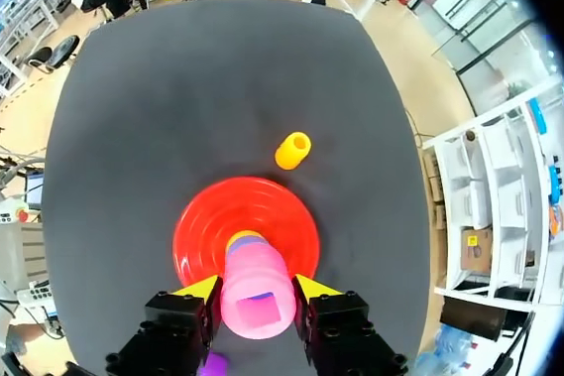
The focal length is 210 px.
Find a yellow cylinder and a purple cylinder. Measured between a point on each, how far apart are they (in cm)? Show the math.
Yellow cylinder: at (294, 147), depth ≈ 21.2 cm
Purple cylinder: at (213, 370), depth ≈ 19.3 cm
Difference in the image plane ≈ 28.2 cm
Depth difference = 21.2 − 19.3 = 1.9 cm
Distance = √(difference in the image plane² + depth difference²) = √(28.2² + 1.9²) = 28.3 cm
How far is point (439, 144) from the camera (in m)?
1.04
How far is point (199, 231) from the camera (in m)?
0.22
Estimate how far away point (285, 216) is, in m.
0.23
